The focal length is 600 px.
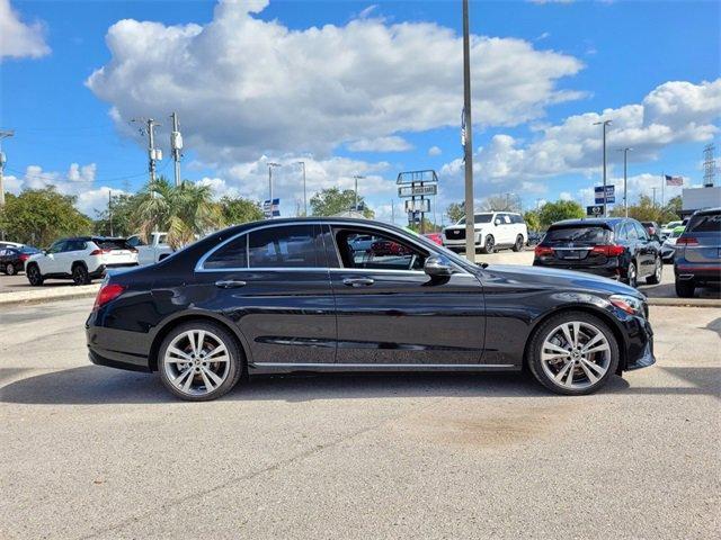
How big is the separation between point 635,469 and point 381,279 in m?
2.41

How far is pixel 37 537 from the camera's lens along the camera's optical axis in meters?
3.00

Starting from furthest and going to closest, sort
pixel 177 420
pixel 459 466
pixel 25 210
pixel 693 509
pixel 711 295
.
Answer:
pixel 25 210 → pixel 711 295 → pixel 177 420 → pixel 459 466 → pixel 693 509

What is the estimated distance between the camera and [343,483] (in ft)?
11.6

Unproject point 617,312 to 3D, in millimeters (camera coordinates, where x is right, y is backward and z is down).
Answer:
(2171, -5066, 356)

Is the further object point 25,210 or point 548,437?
point 25,210

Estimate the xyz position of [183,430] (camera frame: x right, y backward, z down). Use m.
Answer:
(-1.33, -4.51, 1.21)

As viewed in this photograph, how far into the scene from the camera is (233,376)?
17.0ft

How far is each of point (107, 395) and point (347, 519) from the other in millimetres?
3402

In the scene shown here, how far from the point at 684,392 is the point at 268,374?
362 centimetres

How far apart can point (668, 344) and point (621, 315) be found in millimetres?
2615

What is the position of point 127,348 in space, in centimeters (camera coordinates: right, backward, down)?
(-204, -526, 69)

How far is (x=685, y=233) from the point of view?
420 inches

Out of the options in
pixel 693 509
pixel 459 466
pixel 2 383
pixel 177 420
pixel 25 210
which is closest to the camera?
pixel 693 509

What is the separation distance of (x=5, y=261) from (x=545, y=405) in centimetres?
2896

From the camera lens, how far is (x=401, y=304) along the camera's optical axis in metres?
5.10

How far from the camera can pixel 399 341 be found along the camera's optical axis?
511 centimetres

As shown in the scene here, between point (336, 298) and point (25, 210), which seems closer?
point (336, 298)

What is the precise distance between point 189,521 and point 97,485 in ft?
2.71

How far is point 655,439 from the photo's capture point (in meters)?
4.09

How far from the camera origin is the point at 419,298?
510cm

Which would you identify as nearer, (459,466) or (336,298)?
(459,466)

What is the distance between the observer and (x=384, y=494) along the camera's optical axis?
3.36 meters
